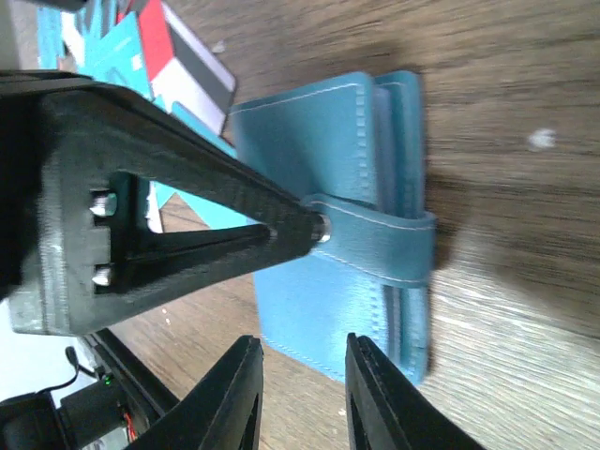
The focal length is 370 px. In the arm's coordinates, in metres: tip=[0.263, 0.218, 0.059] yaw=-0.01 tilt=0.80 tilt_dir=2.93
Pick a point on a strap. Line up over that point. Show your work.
Strap: at (388, 247)
Where the gripper would land: (382, 309)
Error right in the image: about 0.003 m
Error up in the image: about 0.024 m
Image right, in the arm's axes = (cos(yaw), sin(yaw)) = (cos(-0.01), sin(-0.01)) = (1.000, -0.010)
Image up, in the arm's axes = (-sin(yaw), cos(yaw)) = (0.010, 1.000)
Move = error right * image right + error up * image up = 0.003 * (1.000, -0.010) + 0.024 * (0.010, 1.000) = (0.003, 0.024) m
Target = tip + move = (0.263, 0.218) + (0.003, 0.024) = (0.266, 0.242) m
Distance to move = sqrt(0.003^2 + 0.024^2) = 0.024 m
Lined up to begin with (within 0.02 m)? 0.024 >= 0.02, so no
